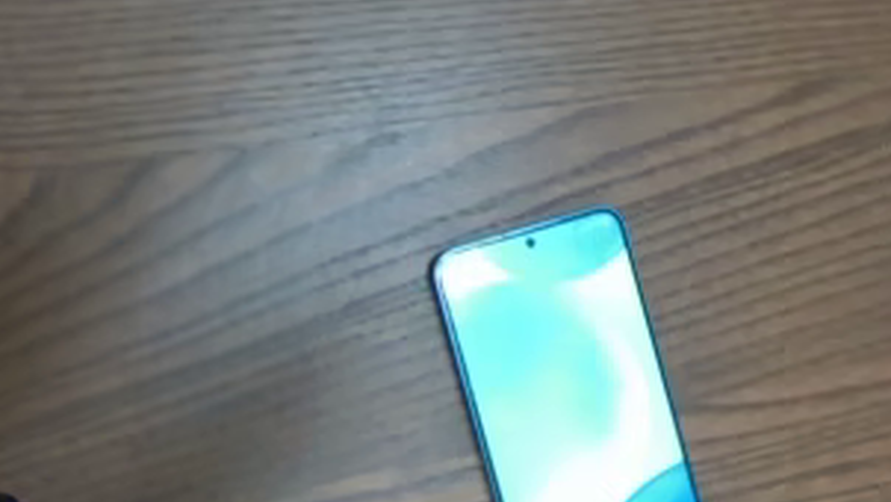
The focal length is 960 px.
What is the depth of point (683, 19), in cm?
38.8
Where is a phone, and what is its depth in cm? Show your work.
Location: (538, 284)
Edges: (487, 465), (675, 412)
Apparent size = √((675 − 487)² + (465 − 412)²) = 195 px
True size ≈ 7.4 cm
Distance = focal length × true size ÷ apparent size = 960 × 7.4 ÷ 195 = 36.4 cm
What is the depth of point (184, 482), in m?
0.320
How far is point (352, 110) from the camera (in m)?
0.345
